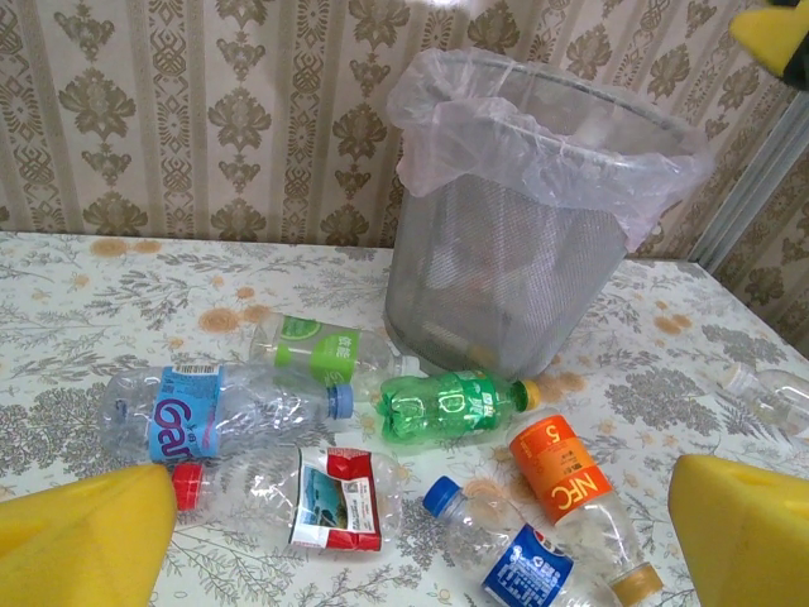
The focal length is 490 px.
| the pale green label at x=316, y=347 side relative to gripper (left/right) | left |
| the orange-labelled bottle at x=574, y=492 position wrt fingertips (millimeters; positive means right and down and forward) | [131, 238, 221] |
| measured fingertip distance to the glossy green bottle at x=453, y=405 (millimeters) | 356 |
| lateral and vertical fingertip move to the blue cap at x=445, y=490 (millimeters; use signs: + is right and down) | [26, 225] |
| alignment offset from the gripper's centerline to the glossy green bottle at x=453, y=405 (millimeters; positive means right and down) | [37, 203] |
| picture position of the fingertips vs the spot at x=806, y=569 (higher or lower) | higher |
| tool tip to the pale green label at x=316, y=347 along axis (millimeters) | 322 |
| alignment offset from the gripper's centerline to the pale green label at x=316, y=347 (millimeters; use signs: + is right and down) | [-88, 162] |
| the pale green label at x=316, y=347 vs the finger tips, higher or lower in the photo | higher |
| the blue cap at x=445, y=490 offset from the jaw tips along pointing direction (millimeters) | 212 |
